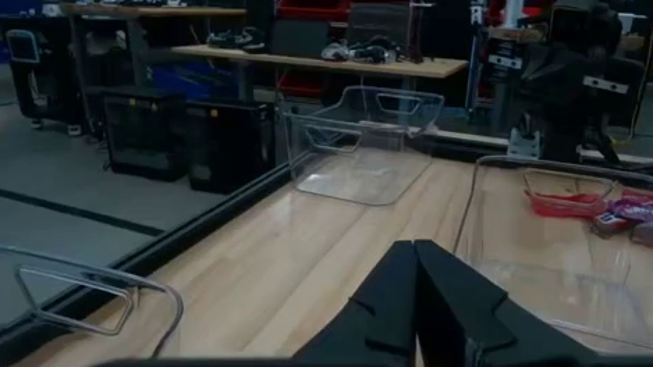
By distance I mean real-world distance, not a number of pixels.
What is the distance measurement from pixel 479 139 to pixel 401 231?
0.381m

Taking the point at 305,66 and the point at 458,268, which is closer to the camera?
the point at 458,268

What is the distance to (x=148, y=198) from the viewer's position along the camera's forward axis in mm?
2612

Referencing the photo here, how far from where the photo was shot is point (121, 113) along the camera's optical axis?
9.408 ft

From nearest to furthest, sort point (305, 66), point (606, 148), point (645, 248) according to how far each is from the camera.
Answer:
1. point (645, 248)
2. point (606, 148)
3. point (305, 66)

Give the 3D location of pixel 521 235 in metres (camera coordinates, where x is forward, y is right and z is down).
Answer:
(0.494, 0.222, 0.059)

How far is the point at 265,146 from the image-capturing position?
261.0cm

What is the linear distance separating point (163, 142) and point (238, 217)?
2.467 m

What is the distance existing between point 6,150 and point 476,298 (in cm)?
393.7

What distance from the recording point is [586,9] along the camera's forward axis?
0.483 metres

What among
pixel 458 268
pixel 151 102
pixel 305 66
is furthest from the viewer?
pixel 151 102

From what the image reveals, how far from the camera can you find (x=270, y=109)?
8.652 feet

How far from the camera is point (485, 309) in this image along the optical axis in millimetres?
68

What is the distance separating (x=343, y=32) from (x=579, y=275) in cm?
336.1

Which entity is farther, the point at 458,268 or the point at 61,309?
the point at 61,309

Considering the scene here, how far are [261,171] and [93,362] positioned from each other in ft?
7.642

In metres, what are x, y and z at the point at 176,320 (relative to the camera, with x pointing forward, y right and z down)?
(0.357, -0.114, 0.105)

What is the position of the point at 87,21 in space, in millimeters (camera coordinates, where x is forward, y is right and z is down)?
(3482, -1758, -1198)

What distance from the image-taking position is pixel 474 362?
61 mm

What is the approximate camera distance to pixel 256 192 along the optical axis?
1.894 ft

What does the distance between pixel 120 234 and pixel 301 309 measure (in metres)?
2.058

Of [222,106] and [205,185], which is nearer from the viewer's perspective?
[222,106]

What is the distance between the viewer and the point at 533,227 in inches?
20.18
